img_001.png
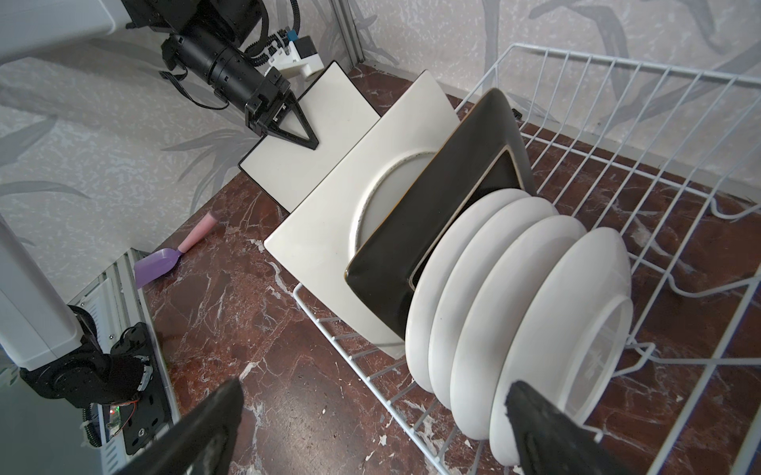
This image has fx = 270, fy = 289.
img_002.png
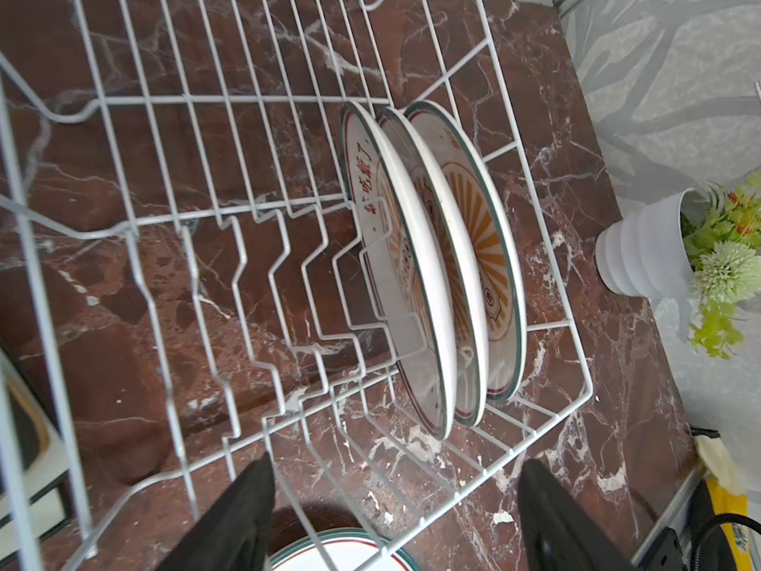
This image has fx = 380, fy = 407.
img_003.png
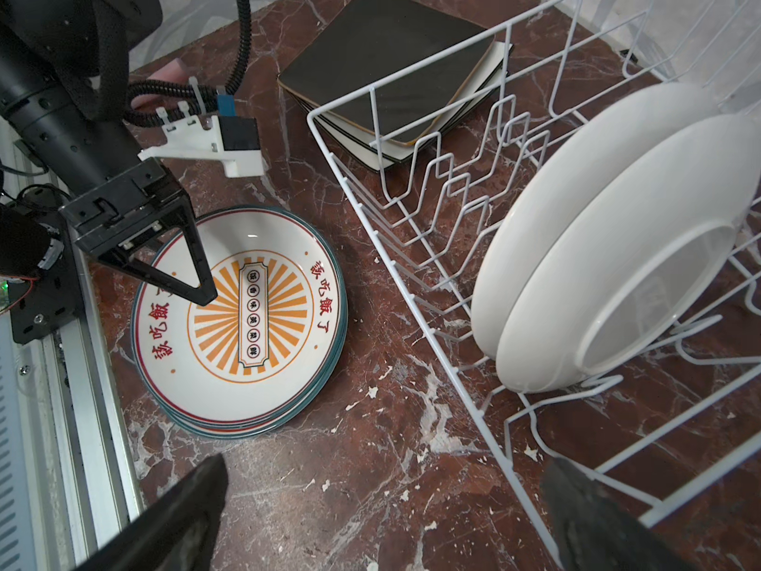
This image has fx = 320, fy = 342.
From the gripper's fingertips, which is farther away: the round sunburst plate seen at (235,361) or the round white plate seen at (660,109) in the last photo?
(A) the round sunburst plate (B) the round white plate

A

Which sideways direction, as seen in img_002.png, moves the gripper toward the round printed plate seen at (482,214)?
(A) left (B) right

B

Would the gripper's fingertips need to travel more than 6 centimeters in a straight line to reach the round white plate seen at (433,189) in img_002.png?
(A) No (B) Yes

B

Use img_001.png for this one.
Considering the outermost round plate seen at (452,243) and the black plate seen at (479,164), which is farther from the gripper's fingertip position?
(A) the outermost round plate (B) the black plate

B

